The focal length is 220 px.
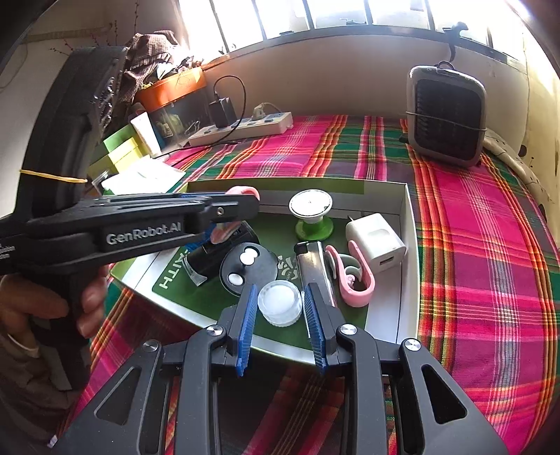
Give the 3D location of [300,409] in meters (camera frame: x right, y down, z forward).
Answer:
(0.013, 0.103, 0.096)

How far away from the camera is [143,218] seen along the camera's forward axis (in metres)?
0.07

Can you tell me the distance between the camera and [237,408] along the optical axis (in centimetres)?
10.2

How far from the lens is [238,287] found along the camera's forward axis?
14.3cm

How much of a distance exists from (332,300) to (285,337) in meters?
0.04

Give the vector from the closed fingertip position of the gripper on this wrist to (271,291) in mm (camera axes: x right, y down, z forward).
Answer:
(-5, 0, 6)

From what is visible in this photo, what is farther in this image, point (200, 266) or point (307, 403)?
point (200, 266)

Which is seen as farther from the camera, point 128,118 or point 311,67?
point 128,118

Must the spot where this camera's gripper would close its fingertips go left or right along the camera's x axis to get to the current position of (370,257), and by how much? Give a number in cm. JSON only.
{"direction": "right", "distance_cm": 6.0}

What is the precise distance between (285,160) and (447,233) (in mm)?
231

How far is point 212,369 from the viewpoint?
0.06m

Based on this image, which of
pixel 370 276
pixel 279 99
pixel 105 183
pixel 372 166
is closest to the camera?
pixel 370 276

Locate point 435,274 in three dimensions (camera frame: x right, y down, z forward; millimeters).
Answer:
(120, 31, 132)

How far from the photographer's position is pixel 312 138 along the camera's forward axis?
0.34 metres

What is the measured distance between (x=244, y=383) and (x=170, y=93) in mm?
678

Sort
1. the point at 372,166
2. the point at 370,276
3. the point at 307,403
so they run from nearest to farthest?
the point at 307,403 < the point at 370,276 < the point at 372,166

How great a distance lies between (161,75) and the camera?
43.2 centimetres

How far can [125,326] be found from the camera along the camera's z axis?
6.28 inches

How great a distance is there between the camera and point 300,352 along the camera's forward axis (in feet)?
0.40

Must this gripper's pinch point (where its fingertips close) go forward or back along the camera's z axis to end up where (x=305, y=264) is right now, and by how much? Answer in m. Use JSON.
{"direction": "forward", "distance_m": 0.025}

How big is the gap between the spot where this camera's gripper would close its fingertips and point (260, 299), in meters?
0.01

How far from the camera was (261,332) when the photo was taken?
0.14m

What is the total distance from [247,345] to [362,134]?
0.37 meters

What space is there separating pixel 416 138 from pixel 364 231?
0.20m

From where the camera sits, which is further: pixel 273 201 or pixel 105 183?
pixel 105 183

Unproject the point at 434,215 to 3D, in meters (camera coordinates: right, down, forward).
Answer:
(0.152, -0.019, 0.169)

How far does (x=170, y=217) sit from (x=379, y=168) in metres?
0.25
